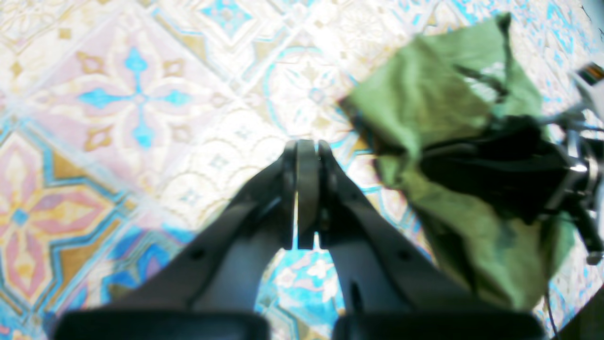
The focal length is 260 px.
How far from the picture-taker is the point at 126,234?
14.8 centimetres

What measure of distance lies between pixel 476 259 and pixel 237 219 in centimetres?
24.1

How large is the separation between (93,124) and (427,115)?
26.2 centimetres

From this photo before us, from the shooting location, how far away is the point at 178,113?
168mm

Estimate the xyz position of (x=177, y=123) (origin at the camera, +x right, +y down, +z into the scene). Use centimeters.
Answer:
(-8.5, -3.2, 16.7)

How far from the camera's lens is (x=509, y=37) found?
33.4 centimetres

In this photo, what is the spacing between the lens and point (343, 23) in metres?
0.232

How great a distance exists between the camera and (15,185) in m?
0.132

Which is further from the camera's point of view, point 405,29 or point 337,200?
point 405,29

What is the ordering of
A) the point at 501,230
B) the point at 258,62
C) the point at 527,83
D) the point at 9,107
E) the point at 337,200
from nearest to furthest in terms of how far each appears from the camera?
the point at 337,200
the point at 9,107
the point at 258,62
the point at 501,230
the point at 527,83

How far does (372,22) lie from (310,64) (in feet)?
0.287

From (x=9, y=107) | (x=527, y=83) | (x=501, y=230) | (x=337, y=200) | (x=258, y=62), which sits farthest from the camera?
(x=527, y=83)

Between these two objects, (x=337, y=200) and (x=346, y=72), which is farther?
(x=346, y=72)

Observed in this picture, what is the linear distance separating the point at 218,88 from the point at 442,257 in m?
0.241

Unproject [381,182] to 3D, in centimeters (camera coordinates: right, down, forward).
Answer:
(6.5, 0.9, 22.4)

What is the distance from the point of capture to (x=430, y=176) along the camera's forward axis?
23.4cm

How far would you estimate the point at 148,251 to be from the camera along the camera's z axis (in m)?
0.151

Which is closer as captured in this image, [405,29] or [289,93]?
[289,93]

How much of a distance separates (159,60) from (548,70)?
498 mm

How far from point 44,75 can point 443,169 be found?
288 mm

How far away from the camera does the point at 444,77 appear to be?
10.15 inches

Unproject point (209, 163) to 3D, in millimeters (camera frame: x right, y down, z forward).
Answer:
(-65, -6, 172)

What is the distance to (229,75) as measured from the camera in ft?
0.608
